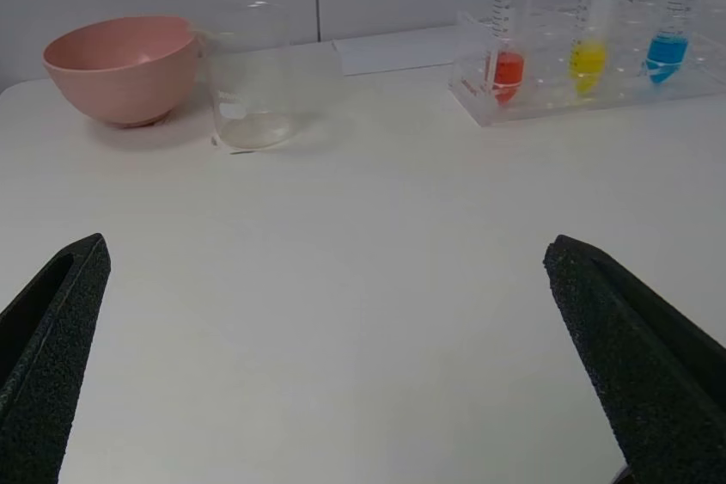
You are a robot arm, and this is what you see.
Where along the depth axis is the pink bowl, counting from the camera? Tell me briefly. About 485mm.
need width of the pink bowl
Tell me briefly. 127mm or so.
